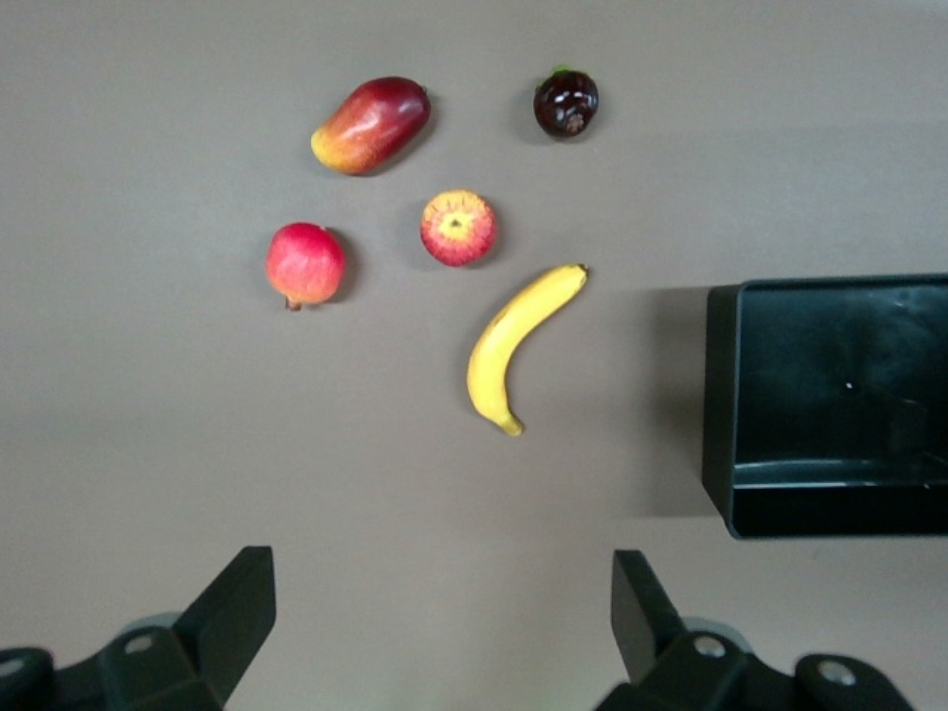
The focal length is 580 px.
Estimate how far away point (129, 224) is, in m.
0.612
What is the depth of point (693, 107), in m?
0.564
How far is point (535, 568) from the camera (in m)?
0.658
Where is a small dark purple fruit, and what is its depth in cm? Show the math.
Position in the image: (566, 104)
Edge pixels: (533, 103), (597, 103)
Apparent size = 597 - 533 = 64 px
Real size ≈ 5.9 cm
Depth = focal length · real size / apparent size = 580 · 5.9 / 64 = 53.5 cm
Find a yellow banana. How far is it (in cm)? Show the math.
Position in the image: (513, 339)
Edge pixels: (485, 418), (548, 271)
Apparent size = √((548 - 485)² + (418 - 271)²) = 160 px
Real size ≈ 16.4 cm
Depth = focal length · real size / apparent size = 580 · 16.4 / 160 = 59.5 cm
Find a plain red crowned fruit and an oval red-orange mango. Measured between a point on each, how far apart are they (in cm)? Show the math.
Plain red crowned fruit: at (304, 265), depth ≈ 54.2 cm
Oval red-orange mango: at (372, 125), depth ≈ 53.2 cm
Gap in the image plane ≈ 14.5 cm
Depth gap = 54.2 - 53.2 = 1.0 cm
Distance = √(gap in the image plane² + depth gap²) = √(14.5² + 1.0²) = 14.5 cm
